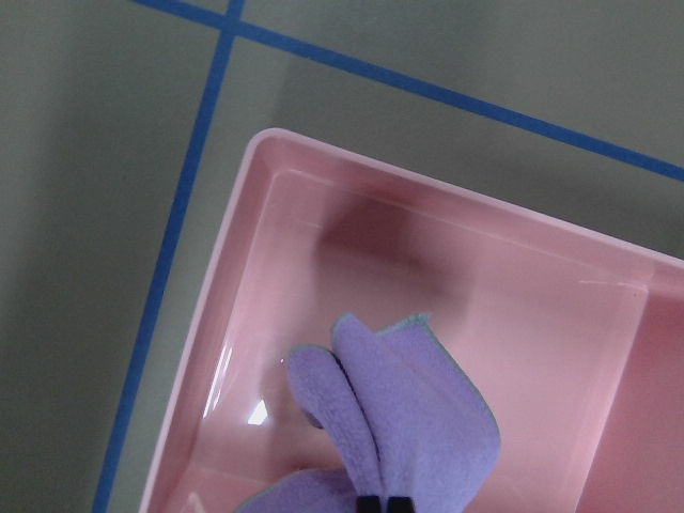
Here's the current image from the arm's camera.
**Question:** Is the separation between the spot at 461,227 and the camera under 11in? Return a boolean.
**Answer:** false

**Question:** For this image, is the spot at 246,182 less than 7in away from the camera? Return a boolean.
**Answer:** false

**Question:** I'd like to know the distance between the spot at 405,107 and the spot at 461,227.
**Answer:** about 3.8in

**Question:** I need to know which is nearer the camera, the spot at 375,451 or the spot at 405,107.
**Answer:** the spot at 375,451

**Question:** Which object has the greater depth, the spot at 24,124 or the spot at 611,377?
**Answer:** the spot at 611,377

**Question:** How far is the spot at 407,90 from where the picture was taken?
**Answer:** about 13.9in

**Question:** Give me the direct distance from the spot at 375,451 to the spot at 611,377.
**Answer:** about 10.6in

